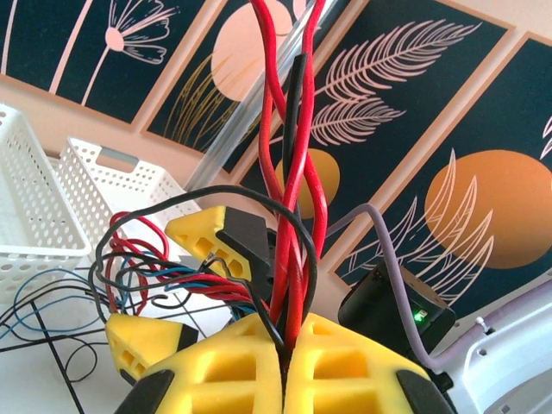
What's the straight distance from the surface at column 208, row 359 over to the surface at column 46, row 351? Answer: 34.6 cm.
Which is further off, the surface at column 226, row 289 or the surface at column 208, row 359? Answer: The surface at column 226, row 289.
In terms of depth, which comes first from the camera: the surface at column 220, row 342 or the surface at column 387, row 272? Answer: The surface at column 220, row 342.
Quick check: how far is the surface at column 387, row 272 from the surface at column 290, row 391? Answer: 20.3 cm.
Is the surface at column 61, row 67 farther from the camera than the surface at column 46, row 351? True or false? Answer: True.
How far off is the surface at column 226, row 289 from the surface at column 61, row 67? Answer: 56.3 cm.
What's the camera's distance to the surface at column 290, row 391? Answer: 5.9 cm.
